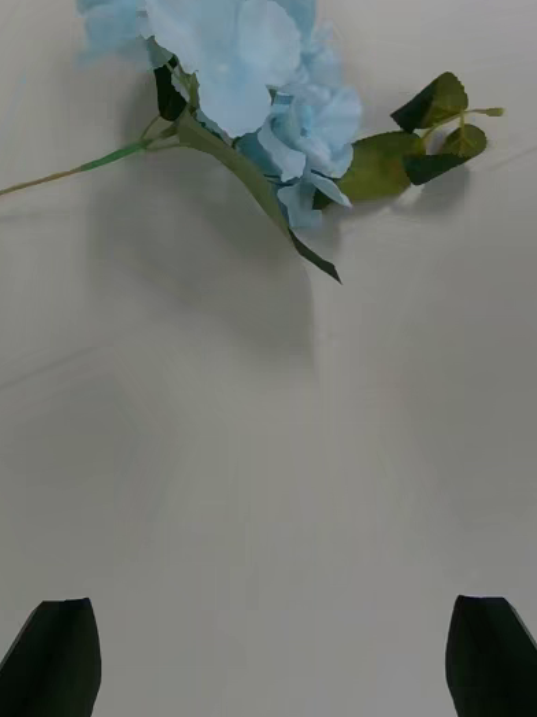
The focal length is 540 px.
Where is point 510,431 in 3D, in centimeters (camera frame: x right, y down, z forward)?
(11.4, 3.4, 25.5)

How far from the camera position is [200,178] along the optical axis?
316 mm

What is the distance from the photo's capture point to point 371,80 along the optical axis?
1.060 ft

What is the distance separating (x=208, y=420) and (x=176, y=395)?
0.022 m

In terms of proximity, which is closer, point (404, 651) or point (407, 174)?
point (404, 651)

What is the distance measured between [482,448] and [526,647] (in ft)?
0.573

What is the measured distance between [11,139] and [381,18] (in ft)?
0.818

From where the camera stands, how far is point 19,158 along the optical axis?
33.5 cm

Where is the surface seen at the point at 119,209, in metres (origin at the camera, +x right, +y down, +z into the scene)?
(-0.088, -0.089, 0.315)

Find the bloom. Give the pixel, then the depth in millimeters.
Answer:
(218, 37), 224 millimeters

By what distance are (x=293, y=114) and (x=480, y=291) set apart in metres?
0.131

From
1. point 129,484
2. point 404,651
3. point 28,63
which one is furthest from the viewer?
point 28,63

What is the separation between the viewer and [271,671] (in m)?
0.237

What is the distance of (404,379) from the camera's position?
0.268 meters

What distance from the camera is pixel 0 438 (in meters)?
0.282

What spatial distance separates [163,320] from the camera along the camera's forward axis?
0.291 metres

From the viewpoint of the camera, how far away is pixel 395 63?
325 millimetres

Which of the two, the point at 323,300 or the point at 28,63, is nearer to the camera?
the point at 323,300
